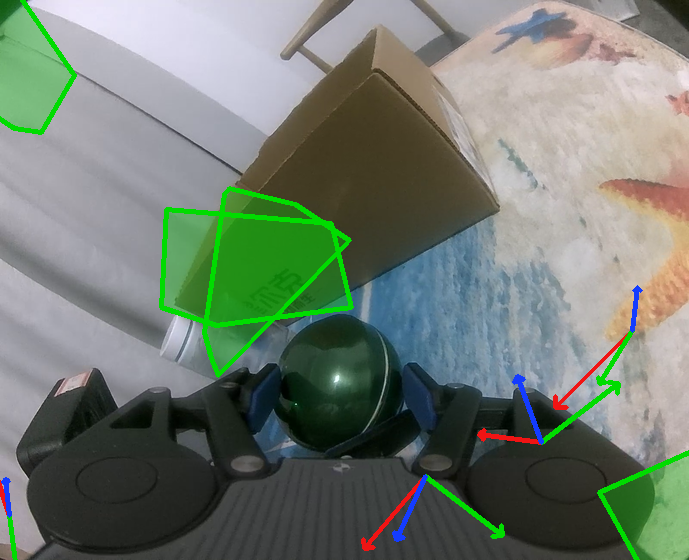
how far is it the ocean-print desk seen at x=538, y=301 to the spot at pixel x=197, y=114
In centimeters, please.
144.2 centimetres

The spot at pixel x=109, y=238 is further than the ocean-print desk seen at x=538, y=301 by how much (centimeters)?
86.5 centimetres

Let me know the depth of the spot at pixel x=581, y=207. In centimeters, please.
13.5 centimetres

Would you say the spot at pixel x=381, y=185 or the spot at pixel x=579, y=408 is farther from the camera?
the spot at pixel x=381, y=185

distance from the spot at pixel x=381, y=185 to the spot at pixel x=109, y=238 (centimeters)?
124.9 centimetres

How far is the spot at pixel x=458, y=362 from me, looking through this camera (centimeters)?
16.0 centimetres

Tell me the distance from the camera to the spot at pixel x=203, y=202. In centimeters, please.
130.0 centimetres

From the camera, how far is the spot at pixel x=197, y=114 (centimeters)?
112.4 centimetres

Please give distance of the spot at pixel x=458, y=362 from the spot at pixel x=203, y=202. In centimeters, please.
139.7 centimetres

